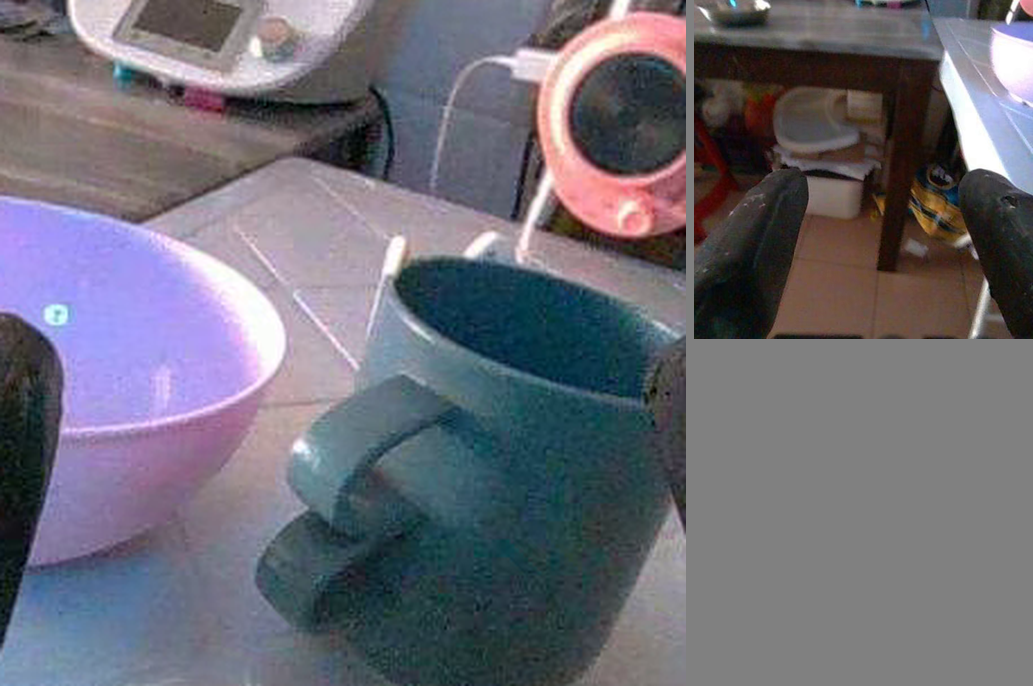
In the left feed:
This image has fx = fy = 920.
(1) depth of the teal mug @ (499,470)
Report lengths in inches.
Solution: Maybe 7.6 in.
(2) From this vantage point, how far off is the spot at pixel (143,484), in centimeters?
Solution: Approximately 20.5 cm.
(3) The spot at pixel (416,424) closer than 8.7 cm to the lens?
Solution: no
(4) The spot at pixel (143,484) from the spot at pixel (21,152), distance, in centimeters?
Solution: Straight line: 51.3 cm.
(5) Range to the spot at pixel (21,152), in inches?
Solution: Approximately 25.6 in.
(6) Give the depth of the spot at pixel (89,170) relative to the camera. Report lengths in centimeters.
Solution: 65.3 cm, roughly.
